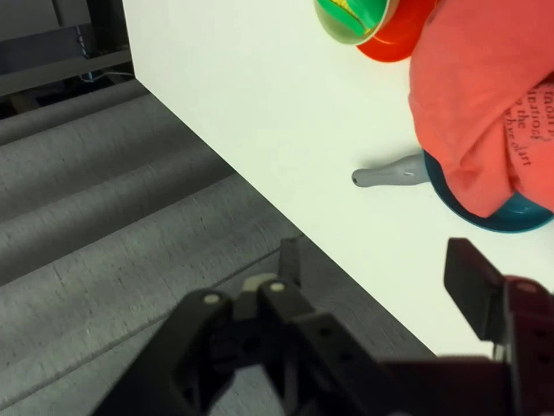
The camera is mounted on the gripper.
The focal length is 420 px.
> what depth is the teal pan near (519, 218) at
31.6 centimetres
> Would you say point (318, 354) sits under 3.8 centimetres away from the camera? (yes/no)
no
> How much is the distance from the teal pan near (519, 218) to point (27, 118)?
112.4 centimetres
